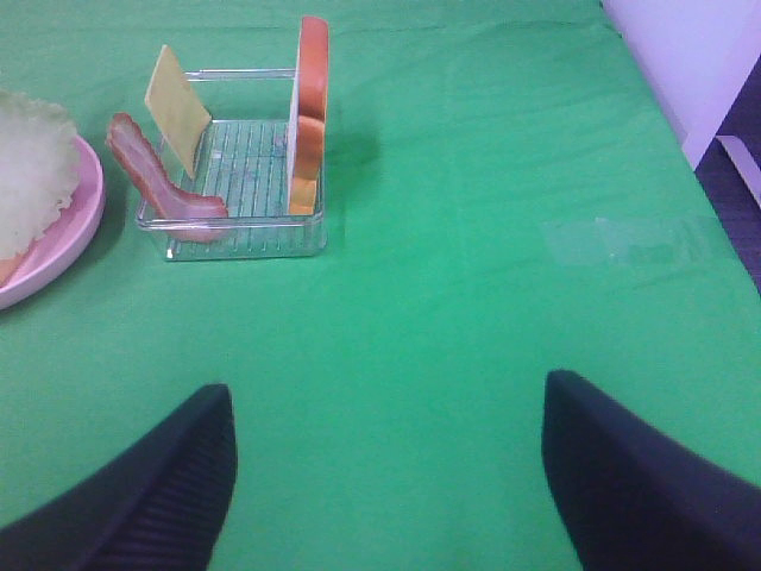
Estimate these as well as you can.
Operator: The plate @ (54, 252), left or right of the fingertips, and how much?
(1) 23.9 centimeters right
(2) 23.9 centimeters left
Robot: 2
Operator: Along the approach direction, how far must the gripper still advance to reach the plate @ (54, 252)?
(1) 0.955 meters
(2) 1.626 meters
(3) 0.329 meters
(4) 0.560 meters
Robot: 3
